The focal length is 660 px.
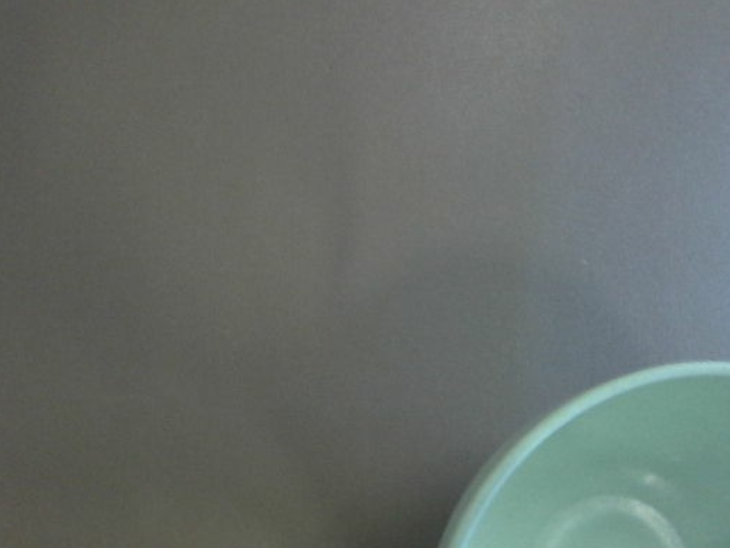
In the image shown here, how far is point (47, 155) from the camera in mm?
198

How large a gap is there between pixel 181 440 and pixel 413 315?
0.08m

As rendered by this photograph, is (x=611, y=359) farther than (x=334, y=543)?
Yes

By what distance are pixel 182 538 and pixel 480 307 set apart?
11.6cm

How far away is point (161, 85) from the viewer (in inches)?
8.14

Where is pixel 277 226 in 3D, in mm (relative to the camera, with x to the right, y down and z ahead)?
(-27, -15, 208)

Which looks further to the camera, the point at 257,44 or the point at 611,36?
the point at 611,36

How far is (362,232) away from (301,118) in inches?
1.62

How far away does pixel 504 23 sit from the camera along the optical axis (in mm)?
232

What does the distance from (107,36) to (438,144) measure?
108 mm

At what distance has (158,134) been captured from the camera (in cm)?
20.5

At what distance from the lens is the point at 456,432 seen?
211 mm

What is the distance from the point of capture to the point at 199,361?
0.20 metres

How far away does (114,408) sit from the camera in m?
0.19

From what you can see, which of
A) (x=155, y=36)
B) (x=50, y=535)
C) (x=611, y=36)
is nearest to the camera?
(x=50, y=535)

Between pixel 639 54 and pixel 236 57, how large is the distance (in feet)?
0.47

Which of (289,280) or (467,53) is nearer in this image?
(289,280)

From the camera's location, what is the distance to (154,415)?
19.4 cm

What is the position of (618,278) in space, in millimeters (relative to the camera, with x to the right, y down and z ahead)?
(88, 2, 228)

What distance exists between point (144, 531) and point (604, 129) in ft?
0.66

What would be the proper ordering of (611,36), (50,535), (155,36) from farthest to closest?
(611,36), (155,36), (50,535)

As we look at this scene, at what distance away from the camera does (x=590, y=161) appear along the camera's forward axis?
0.23 m

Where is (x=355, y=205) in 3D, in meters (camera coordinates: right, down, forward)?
(-0.003, -0.022, 0.214)
